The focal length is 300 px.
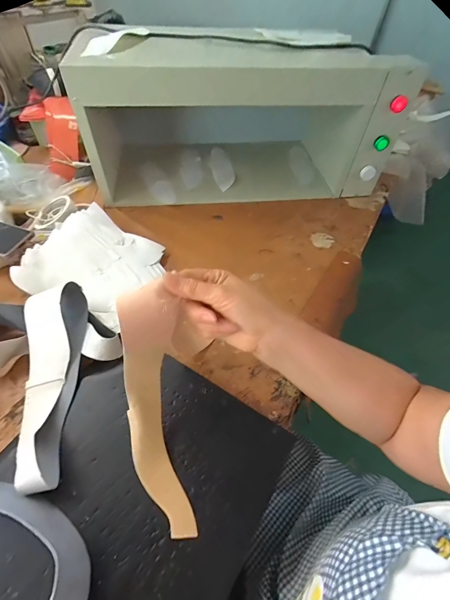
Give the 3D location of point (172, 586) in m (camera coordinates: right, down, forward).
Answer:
(-0.055, 0.297, 0.310)

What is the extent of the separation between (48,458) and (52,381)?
0.333ft

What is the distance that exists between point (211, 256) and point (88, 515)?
0.50 metres

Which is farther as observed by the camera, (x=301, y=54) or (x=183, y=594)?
(x=301, y=54)

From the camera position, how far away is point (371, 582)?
207mm

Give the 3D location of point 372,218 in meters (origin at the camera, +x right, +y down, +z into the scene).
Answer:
(0.357, -0.196, 0.722)

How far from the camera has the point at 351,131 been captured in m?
0.65

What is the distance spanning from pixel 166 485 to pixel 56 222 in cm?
51.7

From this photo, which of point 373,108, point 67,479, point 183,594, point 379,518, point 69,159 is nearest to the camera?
point 379,518

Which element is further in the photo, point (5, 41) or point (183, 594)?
point (5, 41)

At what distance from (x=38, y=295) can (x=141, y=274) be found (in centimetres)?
17.3

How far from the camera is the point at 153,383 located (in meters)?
0.38

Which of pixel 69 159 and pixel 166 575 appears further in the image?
pixel 69 159

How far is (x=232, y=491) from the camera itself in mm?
364

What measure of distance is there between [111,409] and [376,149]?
0.75m

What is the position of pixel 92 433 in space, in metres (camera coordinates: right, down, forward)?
(-0.177, 0.178, 0.397)

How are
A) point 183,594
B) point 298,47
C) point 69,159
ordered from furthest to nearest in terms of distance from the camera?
point 69,159
point 298,47
point 183,594

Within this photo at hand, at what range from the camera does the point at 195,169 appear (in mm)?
807

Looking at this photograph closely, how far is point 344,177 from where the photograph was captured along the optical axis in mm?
751

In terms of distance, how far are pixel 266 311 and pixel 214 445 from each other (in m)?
0.20

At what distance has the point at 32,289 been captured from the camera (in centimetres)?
49.4

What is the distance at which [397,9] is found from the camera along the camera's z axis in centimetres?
144.5

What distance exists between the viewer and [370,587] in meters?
0.20
